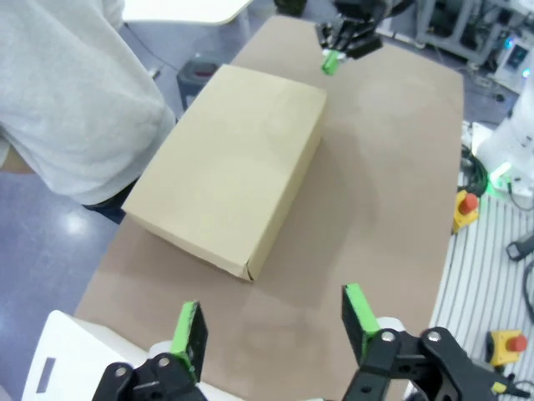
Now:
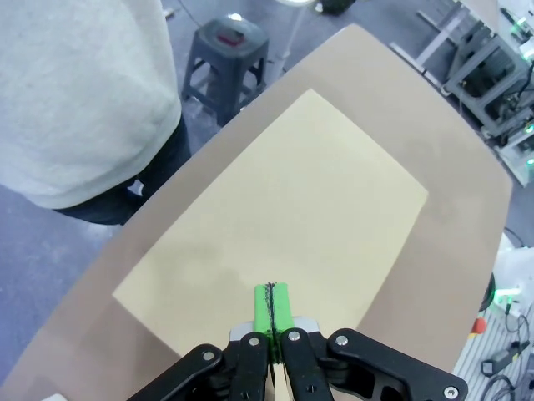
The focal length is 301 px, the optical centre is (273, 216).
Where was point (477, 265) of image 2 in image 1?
[440, 147]
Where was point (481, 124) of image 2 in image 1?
[465, 59]
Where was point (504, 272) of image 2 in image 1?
[488, 154]
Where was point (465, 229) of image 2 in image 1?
[415, 122]
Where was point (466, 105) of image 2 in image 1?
[443, 48]
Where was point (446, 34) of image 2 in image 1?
out of view
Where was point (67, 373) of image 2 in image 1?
[112, 307]
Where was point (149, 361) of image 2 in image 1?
[169, 278]
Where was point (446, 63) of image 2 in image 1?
[413, 19]
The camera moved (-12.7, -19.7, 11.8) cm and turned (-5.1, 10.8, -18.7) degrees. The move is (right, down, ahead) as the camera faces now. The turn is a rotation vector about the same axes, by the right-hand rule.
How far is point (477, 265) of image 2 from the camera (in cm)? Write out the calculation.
Same point in image 1: (440, 147)
Lens distortion: too large to triangulate
Estimated depth ≈ 51.6 cm
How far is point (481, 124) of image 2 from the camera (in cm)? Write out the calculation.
Same point in image 1: (465, 59)
Lens distortion: too large to triangulate
Estimated depth ≈ 199.6 cm
